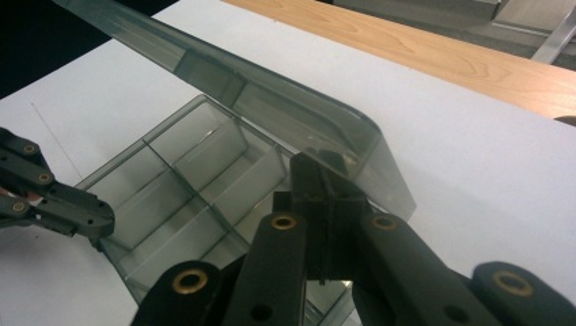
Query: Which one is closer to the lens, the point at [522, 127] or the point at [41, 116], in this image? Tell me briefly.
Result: The point at [522, 127], I think.
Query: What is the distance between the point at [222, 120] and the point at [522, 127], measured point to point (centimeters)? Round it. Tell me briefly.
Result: Looks like 26 cm.
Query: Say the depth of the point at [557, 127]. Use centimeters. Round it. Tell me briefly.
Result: It's about 23 cm away.
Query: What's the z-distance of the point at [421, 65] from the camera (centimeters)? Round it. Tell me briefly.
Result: Approximately 33 cm.
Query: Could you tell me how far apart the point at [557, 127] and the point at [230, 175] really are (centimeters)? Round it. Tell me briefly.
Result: Best guess: 27 cm.
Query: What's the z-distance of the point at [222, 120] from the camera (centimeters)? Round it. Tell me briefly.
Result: The point at [222, 120] sits about 28 cm away.
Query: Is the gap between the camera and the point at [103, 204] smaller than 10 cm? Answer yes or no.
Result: no
